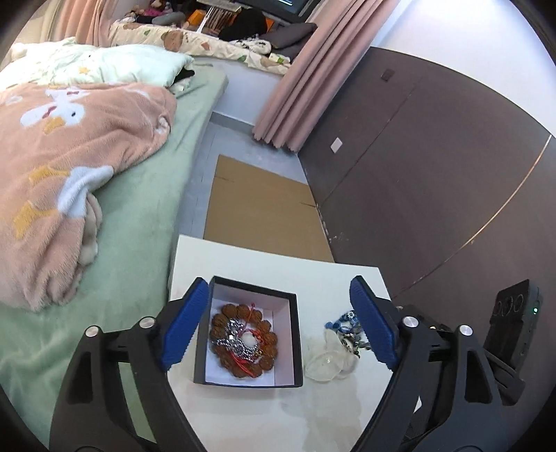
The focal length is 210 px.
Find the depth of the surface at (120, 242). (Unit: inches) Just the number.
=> 9.3
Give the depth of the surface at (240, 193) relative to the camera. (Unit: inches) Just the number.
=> 45.7
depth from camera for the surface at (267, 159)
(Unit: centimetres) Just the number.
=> 156.0
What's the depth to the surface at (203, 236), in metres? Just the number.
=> 0.863
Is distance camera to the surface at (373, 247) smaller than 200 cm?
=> Yes
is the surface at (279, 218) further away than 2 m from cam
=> No
